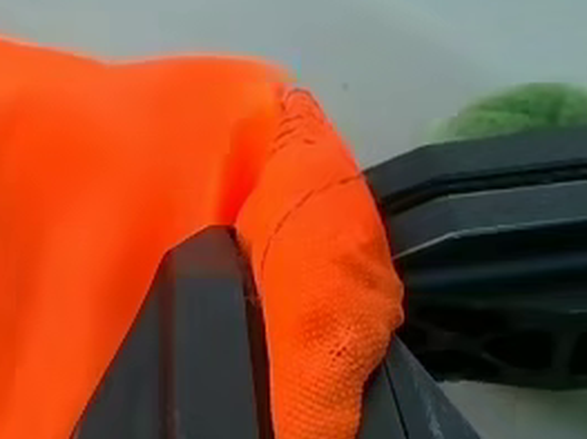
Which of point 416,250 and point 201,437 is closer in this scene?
point 201,437

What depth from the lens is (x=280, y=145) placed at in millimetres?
99

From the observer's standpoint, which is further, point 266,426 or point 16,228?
point 16,228

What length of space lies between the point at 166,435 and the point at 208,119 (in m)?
0.052

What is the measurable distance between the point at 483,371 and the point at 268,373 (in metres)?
0.048

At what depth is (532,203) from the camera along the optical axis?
0.104m

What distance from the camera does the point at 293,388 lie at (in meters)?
0.069

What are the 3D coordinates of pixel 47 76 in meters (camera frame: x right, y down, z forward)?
(-0.033, -0.019, 0.114)

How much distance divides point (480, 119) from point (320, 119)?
0.344 feet

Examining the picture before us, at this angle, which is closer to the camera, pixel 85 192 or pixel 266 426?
pixel 266 426

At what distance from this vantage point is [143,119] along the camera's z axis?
110 mm

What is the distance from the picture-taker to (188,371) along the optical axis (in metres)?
0.070

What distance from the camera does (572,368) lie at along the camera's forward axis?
113 mm

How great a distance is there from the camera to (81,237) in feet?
0.341

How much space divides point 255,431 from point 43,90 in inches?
2.50

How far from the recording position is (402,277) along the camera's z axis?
0.100 meters

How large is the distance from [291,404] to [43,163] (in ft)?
0.178

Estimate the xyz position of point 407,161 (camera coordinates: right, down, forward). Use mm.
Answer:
(13, -7, 108)

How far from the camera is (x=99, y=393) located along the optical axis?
0.069 m

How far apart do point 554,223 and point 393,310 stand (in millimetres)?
32

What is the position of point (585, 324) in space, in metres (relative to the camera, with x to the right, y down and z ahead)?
(0.032, 0.012, 0.105)
